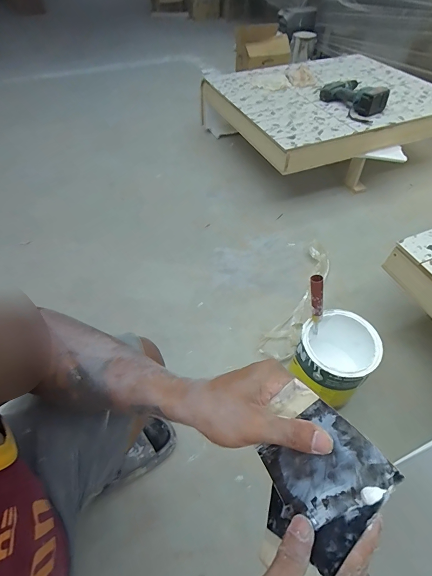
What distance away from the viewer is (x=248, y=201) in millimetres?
1392

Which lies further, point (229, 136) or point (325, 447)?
point (229, 136)

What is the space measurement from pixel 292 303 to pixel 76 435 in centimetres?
76.2

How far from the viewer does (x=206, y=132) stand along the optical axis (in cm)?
185.4

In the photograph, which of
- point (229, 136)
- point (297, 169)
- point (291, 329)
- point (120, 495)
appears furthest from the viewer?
point (229, 136)

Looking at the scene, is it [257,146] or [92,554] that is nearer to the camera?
[92,554]

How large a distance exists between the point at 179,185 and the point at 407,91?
1.170 metres

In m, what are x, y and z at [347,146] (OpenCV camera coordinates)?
(0.496, -0.532, 1.212)

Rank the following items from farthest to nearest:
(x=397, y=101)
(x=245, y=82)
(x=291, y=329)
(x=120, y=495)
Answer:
1. (x=245, y=82)
2. (x=397, y=101)
3. (x=291, y=329)
4. (x=120, y=495)

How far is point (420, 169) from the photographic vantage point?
5.324 ft

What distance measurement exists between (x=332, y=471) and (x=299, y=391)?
67 millimetres

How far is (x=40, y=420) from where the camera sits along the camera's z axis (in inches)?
15.77

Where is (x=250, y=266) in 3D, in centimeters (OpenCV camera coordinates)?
(12.6, -7.9, 116.6)

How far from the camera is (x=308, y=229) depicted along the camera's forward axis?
4.225 feet

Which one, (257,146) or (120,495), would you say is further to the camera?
(257,146)

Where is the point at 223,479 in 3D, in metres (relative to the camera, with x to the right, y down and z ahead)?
(0.017, 0.419, 0.706)

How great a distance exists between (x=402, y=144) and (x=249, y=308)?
3.276ft

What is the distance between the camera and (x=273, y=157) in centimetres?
116.9

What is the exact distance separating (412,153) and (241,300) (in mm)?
1259

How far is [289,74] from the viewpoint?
154.9 cm

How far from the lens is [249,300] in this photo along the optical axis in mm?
1041

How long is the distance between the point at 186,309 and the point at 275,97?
1.057m

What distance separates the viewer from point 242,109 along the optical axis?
134.6cm
